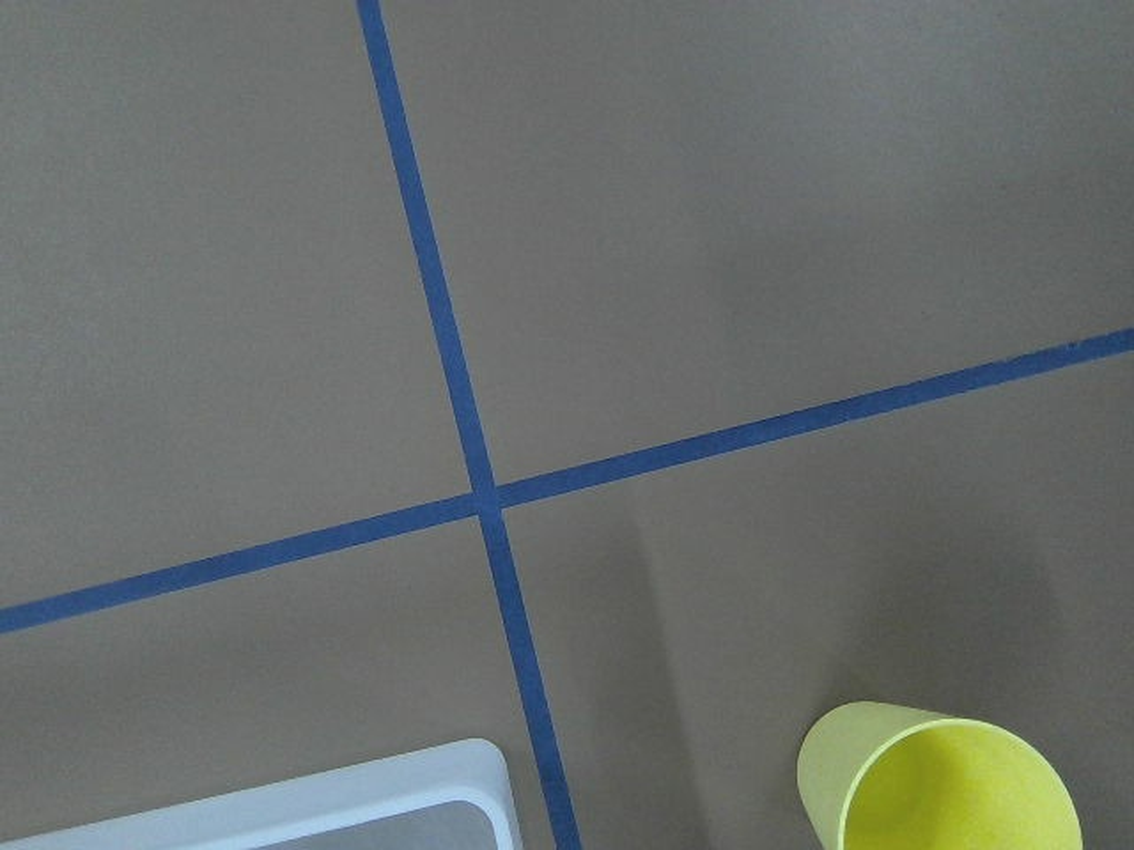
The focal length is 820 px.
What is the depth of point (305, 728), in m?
0.34
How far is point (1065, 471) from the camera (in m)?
0.35
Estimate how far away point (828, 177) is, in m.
0.37
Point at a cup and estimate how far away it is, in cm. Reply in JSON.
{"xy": [895, 778], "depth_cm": 33.3}
